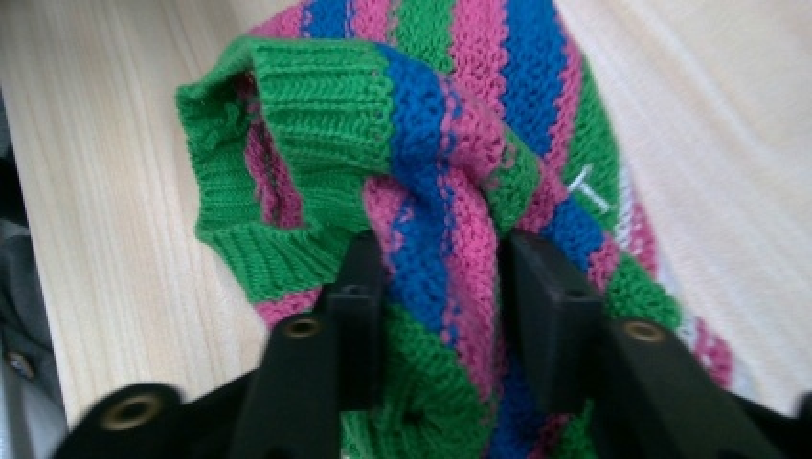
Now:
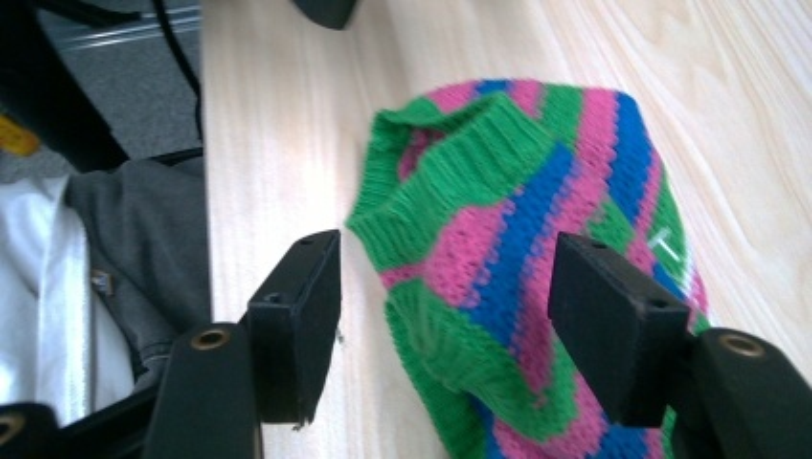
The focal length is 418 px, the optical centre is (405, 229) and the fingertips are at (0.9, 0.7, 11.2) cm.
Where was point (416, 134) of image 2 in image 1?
[252, 107]
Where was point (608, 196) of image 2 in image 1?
[506, 125]
